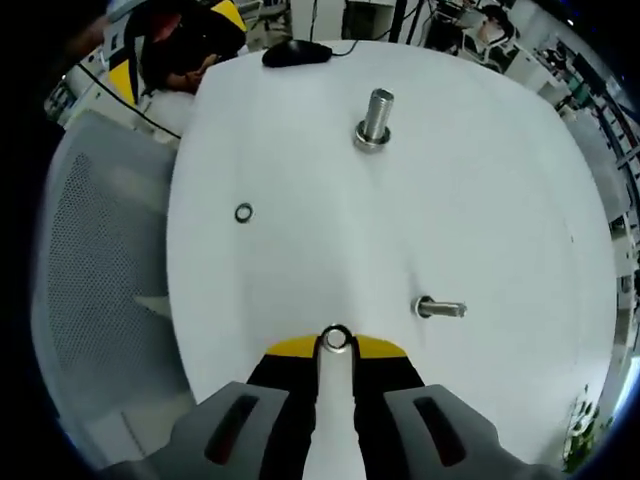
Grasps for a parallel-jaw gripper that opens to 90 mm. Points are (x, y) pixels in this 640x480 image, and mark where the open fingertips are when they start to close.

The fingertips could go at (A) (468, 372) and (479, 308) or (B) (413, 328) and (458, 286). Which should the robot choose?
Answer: B

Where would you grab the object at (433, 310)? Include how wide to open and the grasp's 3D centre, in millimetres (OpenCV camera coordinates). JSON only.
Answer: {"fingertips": [[434, 326], [441, 291]], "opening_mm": 26, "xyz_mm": [80, 46, 134]}

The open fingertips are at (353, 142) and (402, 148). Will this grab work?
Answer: No

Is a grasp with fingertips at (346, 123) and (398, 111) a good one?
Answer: Yes

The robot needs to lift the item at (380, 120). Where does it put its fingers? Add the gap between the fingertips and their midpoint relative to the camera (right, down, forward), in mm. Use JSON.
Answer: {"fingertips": [[351, 108], [402, 131]], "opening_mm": 52, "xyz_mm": [45, -114, 165]}

